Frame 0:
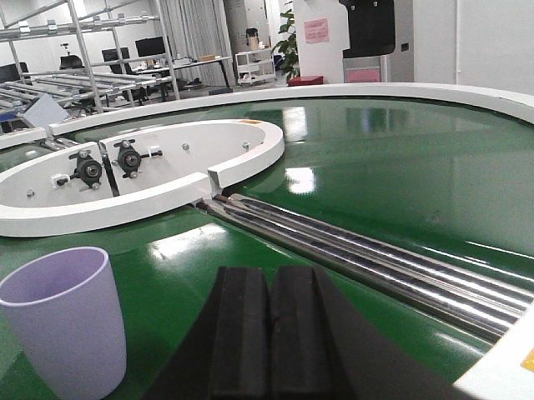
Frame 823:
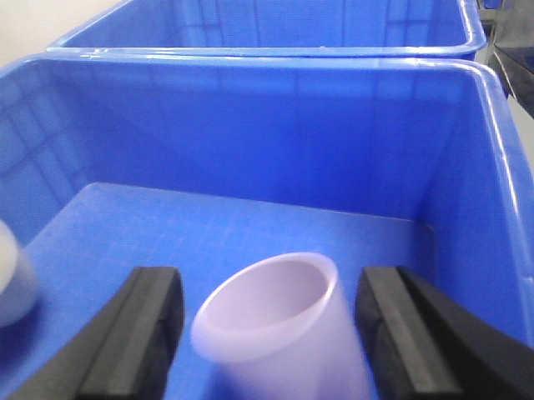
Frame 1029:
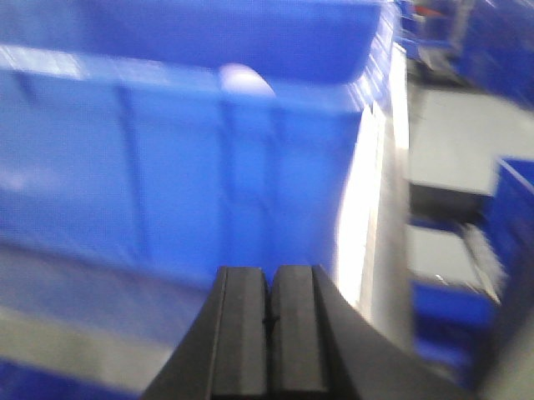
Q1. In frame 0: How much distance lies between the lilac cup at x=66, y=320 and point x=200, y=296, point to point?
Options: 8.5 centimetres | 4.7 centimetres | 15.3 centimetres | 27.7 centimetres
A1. 15.3 centimetres

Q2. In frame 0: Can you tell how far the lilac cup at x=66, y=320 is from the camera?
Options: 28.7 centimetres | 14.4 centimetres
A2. 28.7 centimetres

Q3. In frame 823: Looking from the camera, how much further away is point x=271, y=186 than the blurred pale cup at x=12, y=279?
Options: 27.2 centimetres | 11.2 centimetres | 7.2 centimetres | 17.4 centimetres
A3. 11.2 centimetres

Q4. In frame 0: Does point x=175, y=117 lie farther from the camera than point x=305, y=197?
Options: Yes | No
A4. Yes

